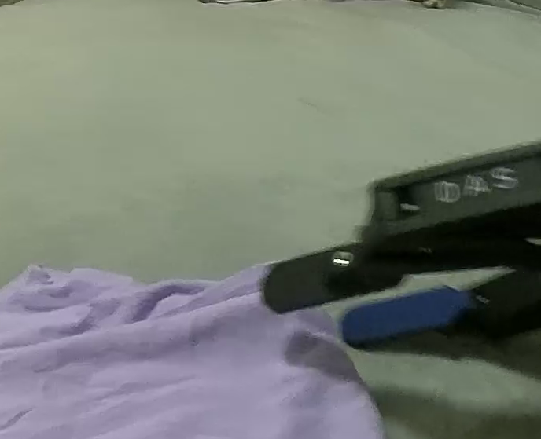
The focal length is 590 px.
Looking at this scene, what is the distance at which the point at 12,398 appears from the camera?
9.08 inches

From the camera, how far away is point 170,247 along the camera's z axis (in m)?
0.331

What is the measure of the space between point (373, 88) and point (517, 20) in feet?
1.568

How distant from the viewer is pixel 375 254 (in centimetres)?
17.6

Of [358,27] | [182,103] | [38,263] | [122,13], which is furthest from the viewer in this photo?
[122,13]

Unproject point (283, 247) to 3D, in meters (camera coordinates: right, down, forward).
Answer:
(0.007, 0.016, 0.327)

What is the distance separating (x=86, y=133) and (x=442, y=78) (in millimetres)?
372

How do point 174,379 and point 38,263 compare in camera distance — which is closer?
point 174,379

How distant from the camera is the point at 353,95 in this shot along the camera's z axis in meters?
0.553

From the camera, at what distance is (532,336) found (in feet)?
0.836

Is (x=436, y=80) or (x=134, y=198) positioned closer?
(x=134, y=198)

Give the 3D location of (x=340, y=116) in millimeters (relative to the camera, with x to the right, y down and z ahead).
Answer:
(56, -89, 502)

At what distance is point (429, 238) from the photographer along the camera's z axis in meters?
0.162

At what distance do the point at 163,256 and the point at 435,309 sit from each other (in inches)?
6.10

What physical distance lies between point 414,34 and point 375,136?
39.9cm

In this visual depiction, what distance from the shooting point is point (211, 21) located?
87.7 cm

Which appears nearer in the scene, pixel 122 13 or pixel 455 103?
pixel 455 103

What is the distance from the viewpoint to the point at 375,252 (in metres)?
0.176

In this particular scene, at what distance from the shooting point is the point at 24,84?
65.2cm

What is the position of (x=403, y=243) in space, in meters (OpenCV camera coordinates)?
(0.038, 0.007, 0.166)

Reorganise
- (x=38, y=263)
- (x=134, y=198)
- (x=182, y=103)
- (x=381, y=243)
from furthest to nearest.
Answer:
(x=182, y=103) → (x=134, y=198) → (x=38, y=263) → (x=381, y=243)

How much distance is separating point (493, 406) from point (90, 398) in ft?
0.550

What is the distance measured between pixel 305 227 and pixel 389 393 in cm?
13.5
